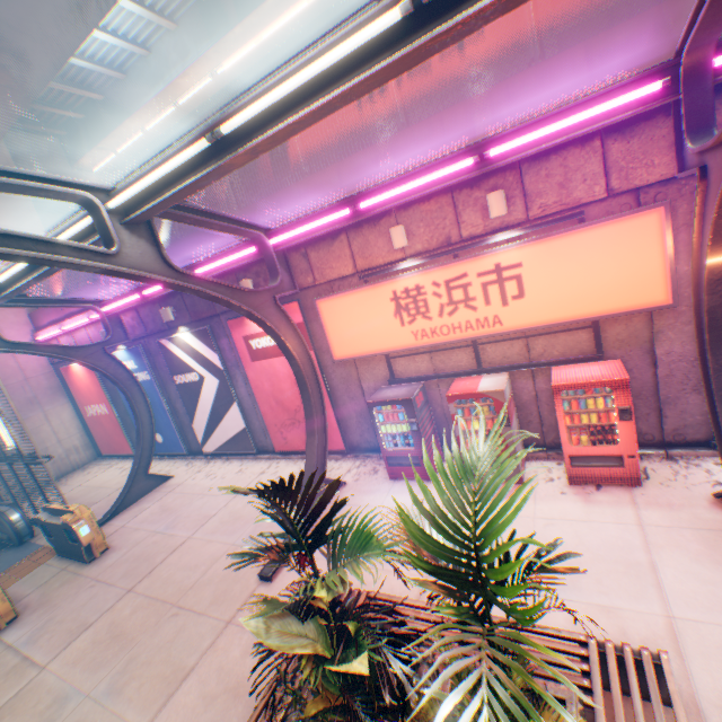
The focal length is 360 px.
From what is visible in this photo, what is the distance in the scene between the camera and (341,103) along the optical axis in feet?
11.5

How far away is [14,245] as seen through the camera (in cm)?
412

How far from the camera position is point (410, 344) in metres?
8.06

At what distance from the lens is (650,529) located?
213 inches

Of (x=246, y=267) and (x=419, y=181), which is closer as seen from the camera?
(x=419, y=181)

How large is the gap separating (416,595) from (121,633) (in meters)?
5.34

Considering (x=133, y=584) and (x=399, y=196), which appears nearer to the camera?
(x=399, y=196)

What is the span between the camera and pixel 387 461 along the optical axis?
334 inches

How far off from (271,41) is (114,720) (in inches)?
747

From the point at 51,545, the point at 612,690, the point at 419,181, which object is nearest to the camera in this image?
the point at 612,690

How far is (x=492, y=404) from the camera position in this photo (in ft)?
23.4

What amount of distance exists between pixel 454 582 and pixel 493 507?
77 centimetres

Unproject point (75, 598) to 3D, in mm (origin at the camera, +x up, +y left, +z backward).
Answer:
(-5065, 6099, -7699)

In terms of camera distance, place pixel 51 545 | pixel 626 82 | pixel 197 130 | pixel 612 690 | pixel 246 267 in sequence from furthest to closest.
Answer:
pixel 197 130, pixel 51 545, pixel 246 267, pixel 626 82, pixel 612 690

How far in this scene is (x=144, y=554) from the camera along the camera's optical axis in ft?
28.0

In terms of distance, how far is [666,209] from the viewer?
5492 millimetres

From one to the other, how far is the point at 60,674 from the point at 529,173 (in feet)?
37.8

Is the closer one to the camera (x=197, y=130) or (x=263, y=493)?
(x=263, y=493)

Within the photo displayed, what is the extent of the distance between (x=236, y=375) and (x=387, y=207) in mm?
7237

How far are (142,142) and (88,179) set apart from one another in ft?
12.5

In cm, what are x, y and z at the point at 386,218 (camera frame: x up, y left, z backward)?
(301, -54, -761)

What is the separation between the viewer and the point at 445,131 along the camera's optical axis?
6.67 m

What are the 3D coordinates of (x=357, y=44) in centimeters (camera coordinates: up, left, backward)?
(265, 3, -302)
